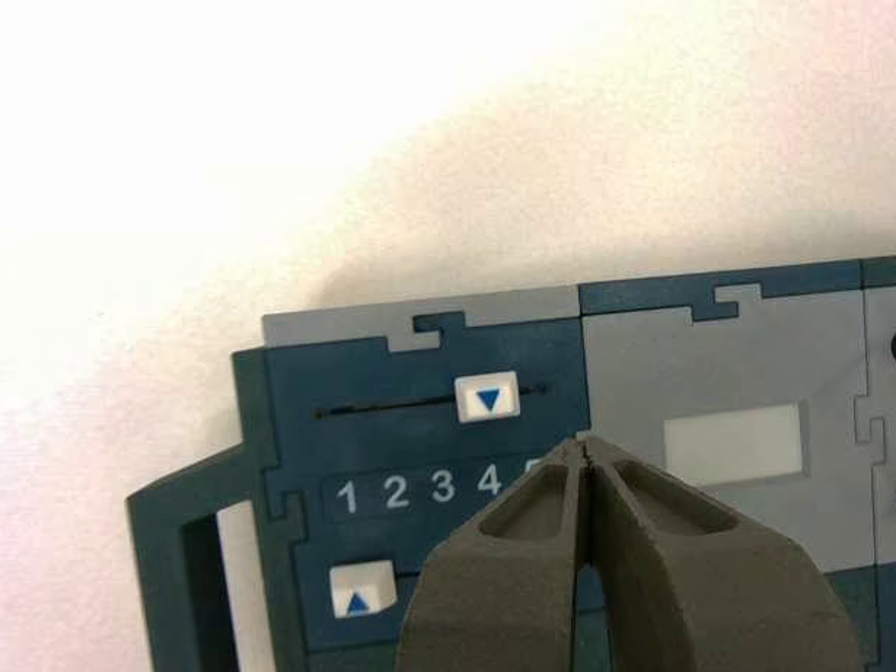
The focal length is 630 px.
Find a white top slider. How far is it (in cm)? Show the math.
Position in the image: (485, 395)
Endpoints: (457, 400), (517, 393)
Span in the image = √((517 - 457)² + (400 - 393)²) = 60 px
Actual span ≈ 1.9 cm
Depth = focal length · actual span / span in the image = 630 · 1.9 / 60 = 19.9 cm
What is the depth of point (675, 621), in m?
0.074
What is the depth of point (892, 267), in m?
0.216
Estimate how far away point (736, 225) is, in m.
0.297
